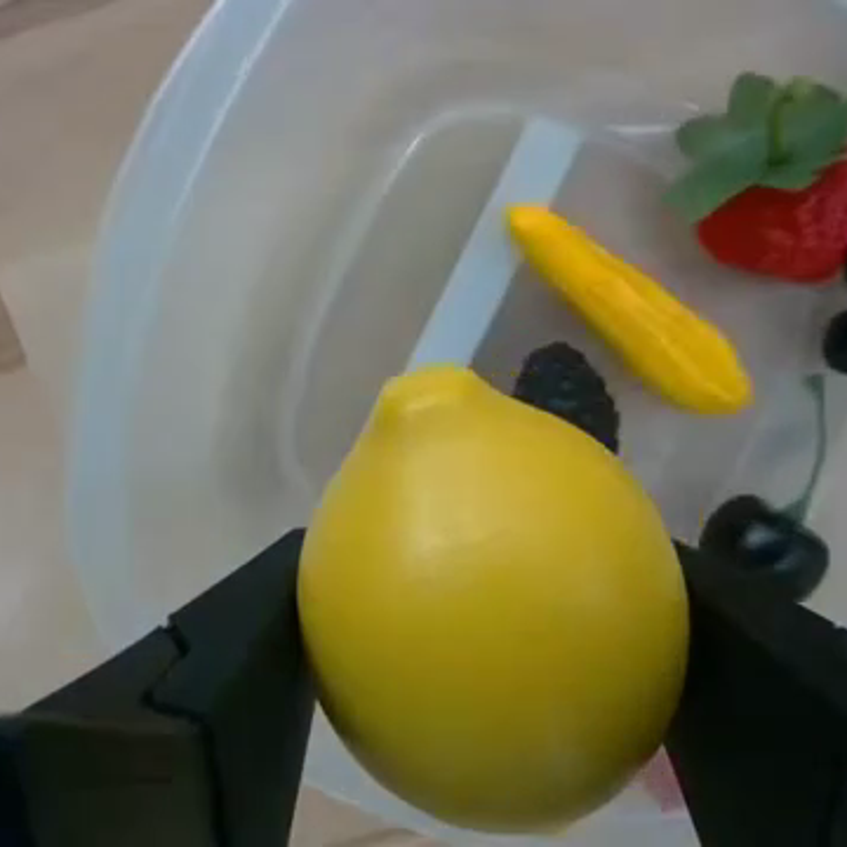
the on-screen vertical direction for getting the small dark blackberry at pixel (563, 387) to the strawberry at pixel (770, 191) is up
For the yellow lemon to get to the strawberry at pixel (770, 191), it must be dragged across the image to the right.
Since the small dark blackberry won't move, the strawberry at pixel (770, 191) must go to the left in the image to meet it.
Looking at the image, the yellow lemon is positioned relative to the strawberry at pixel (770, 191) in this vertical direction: down.
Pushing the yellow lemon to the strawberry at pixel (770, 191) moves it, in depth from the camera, farther
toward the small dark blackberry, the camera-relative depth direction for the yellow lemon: farther
